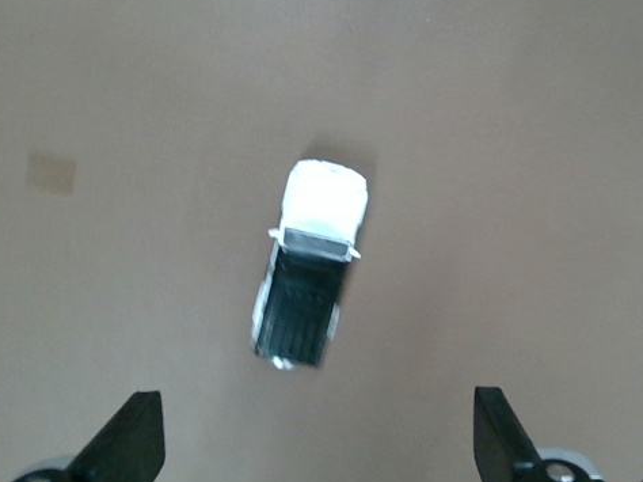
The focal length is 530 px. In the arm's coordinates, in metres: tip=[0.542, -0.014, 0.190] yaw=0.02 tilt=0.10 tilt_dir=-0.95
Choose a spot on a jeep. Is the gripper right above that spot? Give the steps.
Jeep: pixel (309, 266)
Going straight down, the gripper lands at: (321, 257)
Error right in the picture ≈ -0.007 m
Error up in the picture ≈ -0.005 m
Picture right, in the arm's axes = (cos(yaw), sin(yaw)) = (cos(0.02), sin(0.02)) = (1.000, 0.020)
Picture up, in the arm's axes = (-sin(yaw), cos(yaw)) = (-0.020, 1.000)
Move = error right · picture right + error up · picture up = -0.007 · (1.000, 0.020) + (-0.005) · (-0.020, 1.000) = (-0.007, -0.005) m
Goal = tip + move = (0.542, -0.014) + (-0.007, -0.005) = (0.535, -0.019) m
Length of the move = √((-0.007)² + (-0.005)²) = 0.009 m
Lined up (within 0.02 m)? 0.009 < 0.02, so yes
